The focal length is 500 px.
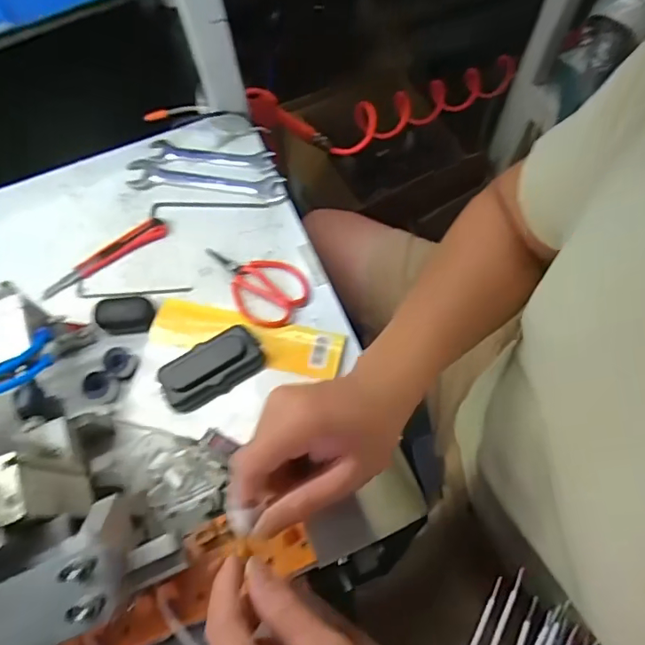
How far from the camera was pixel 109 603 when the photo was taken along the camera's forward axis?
26.6 cm

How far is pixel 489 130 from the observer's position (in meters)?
1.242

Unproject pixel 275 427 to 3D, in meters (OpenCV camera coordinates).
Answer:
(-0.026, 0.059, 0.280)

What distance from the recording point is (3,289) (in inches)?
18.61

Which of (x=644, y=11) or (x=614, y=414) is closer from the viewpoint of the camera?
(x=614, y=414)

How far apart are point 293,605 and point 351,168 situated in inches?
44.25

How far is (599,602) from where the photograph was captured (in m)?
0.278

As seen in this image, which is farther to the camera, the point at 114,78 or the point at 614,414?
the point at 114,78

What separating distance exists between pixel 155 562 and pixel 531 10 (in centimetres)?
148.8

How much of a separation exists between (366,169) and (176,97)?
0.598 metres

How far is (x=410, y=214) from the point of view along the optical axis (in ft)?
3.381

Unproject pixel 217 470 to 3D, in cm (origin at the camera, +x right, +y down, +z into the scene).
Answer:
(-10.1, 14.4, 48.3)

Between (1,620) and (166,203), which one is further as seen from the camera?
(166,203)

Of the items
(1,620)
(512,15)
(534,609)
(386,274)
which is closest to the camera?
(1,620)

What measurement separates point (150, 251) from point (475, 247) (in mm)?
370

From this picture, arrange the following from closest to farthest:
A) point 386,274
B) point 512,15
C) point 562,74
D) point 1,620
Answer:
1. point 1,620
2. point 386,274
3. point 562,74
4. point 512,15

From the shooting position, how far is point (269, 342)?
529mm

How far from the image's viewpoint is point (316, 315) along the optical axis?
548mm

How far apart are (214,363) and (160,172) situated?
0.904ft

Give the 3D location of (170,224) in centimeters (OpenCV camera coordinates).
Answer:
(-17.9, -11.5, 59.5)

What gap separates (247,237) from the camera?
593 mm

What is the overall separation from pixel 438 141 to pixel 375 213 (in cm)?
35.8

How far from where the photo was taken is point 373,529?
33.4 centimetres
